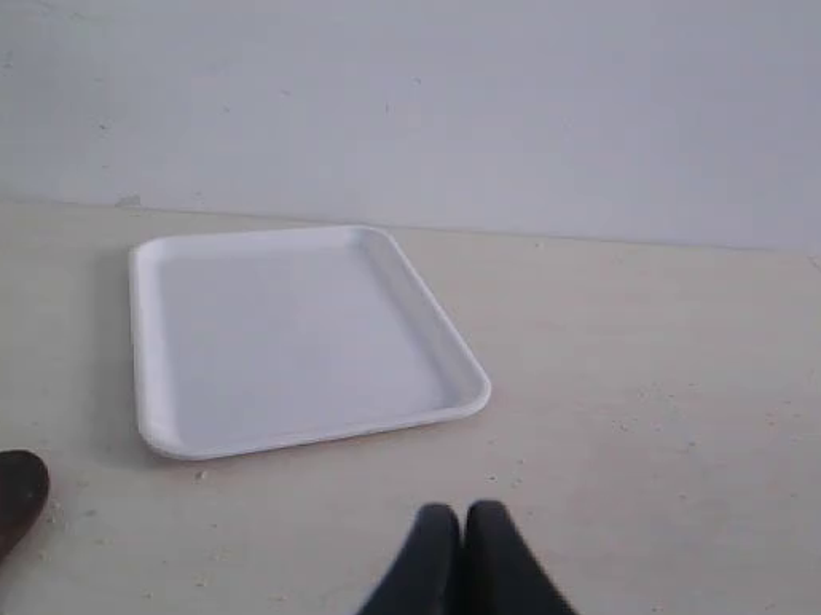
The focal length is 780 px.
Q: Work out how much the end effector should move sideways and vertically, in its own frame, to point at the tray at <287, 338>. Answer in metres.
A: 0.113 to the left, 0.100 down
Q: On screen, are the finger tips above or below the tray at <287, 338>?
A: below
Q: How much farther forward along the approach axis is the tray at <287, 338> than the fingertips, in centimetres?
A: 38.2
